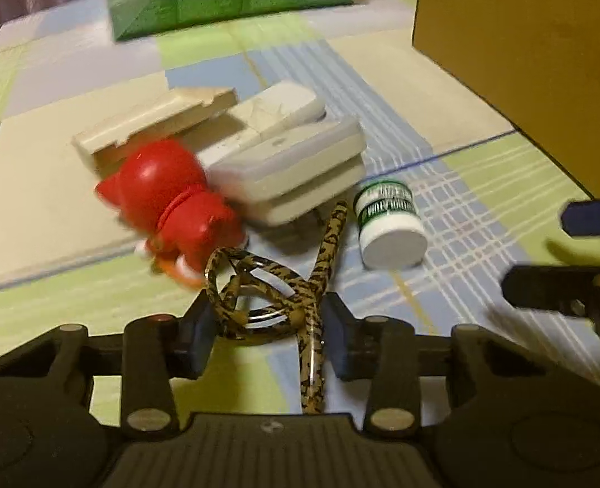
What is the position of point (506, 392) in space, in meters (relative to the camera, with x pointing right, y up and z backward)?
(0.038, -0.028, -0.067)

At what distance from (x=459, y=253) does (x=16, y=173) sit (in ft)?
0.902

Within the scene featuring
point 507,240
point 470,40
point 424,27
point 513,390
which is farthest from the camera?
point 424,27

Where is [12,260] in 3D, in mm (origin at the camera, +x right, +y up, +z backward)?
(-154, -13, -187)

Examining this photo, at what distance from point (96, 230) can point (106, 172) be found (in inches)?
1.27

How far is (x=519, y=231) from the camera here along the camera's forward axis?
0.696ft

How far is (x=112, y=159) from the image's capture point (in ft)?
0.601

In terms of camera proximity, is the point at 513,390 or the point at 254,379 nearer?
the point at 513,390

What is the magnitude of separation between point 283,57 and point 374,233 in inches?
8.32

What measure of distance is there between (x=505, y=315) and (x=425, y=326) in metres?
0.042

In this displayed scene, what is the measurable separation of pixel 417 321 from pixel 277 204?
81mm

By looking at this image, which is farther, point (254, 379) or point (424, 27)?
point (424, 27)

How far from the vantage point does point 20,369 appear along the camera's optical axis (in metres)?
0.074

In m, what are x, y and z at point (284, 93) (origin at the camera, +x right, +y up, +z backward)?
(-0.010, 0.097, -0.257)

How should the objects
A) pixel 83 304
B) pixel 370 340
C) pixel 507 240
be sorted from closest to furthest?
pixel 370 340
pixel 83 304
pixel 507 240

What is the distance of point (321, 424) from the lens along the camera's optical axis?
0.064 metres

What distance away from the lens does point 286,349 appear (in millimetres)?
167

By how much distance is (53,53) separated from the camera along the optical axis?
1.096ft

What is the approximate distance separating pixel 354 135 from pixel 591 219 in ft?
0.399

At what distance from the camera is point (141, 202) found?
0.176 m

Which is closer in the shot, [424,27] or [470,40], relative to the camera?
[470,40]

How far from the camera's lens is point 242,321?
0.517 ft

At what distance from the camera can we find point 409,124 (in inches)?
10.57
